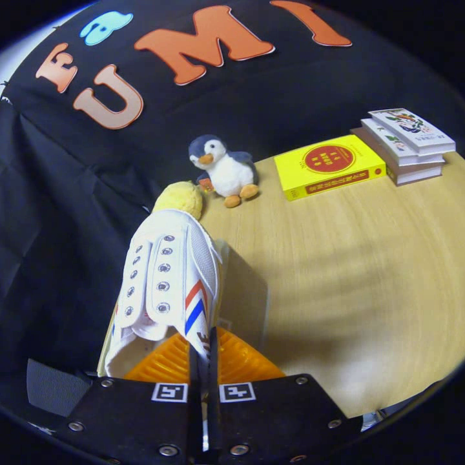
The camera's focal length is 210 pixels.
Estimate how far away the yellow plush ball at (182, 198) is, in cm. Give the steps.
Real span ≈ 12.8 cm
Edge pixels: (160, 195), (203, 202)
Span in the image = √((203 − 160)² + (202 − 195)²) = 44 px
Depth = focal length × real span ÷ span in the image = 210 × 12.8 ÷ 44 = 61.1 cm
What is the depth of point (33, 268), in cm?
73.3
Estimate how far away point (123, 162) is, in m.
0.902
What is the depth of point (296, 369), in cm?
24.4
